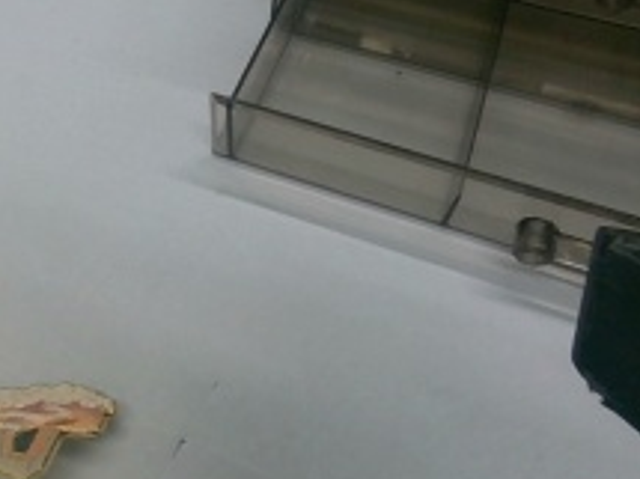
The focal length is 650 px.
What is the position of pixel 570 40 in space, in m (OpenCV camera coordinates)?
(0.092, -0.075, 0.259)

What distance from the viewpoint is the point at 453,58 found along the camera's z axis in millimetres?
253

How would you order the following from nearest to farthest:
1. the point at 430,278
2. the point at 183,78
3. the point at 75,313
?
the point at 75,313
the point at 430,278
the point at 183,78

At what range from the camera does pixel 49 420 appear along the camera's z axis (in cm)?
15.6

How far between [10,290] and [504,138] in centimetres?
17.1

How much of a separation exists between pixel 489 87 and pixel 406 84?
0.098 feet

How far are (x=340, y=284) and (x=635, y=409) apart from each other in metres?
0.114

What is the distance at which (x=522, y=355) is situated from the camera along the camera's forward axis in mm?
195

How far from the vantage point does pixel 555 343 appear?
198 millimetres

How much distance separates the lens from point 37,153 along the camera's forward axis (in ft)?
0.689

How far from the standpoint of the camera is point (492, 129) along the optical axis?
0.779 feet

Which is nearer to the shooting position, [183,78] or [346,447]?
[346,447]

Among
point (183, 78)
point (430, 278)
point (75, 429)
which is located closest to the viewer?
point (75, 429)

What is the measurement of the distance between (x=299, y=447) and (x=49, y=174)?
0.119 meters

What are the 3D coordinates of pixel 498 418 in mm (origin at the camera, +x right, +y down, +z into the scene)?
(45, 47, 184)

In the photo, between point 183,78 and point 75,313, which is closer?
point 75,313

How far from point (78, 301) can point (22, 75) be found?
0.102 meters

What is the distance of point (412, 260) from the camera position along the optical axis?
0.206m

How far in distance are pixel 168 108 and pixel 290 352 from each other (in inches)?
3.97

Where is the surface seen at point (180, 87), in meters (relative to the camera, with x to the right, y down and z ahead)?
(-0.052, -0.057, 0.234)

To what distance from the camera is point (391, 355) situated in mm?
189

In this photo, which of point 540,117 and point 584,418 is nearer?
point 584,418

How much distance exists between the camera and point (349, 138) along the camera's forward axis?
190 mm
